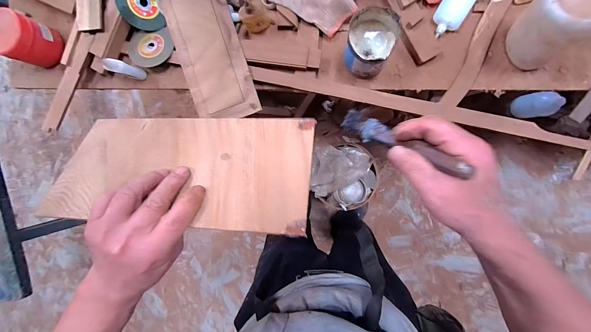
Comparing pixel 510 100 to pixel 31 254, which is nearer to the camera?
pixel 510 100

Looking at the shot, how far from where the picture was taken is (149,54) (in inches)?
21.86

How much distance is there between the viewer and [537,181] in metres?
1.098

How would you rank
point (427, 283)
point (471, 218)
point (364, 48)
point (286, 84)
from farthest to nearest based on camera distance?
point (427, 283), point (286, 84), point (364, 48), point (471, 218)

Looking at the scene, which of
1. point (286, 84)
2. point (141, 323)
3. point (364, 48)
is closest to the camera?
point (364, 48)

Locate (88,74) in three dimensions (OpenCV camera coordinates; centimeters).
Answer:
(-47.4, -21.0, 58.4)

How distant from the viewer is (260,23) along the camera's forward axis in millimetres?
515

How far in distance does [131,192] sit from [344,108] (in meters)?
1.043

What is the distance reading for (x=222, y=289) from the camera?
1.369 meters

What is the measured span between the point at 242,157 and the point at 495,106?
1170mm

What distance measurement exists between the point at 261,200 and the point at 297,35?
15.98 inches

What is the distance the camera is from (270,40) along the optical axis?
0.531 meters

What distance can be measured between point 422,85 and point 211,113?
0.433 m

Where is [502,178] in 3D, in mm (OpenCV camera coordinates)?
(903, 53, 1114)

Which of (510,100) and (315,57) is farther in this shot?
(510,100)

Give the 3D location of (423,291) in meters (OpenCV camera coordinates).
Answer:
(0.611, 0.600, 1.220)

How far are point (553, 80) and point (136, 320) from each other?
6.273ft

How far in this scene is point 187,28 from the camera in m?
0.518

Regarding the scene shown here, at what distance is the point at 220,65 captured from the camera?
0.517m

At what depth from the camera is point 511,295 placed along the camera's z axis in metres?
0.241

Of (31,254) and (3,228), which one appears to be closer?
(3,228)

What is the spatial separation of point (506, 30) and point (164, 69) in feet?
2.287

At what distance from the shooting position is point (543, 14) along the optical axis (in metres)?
0.361
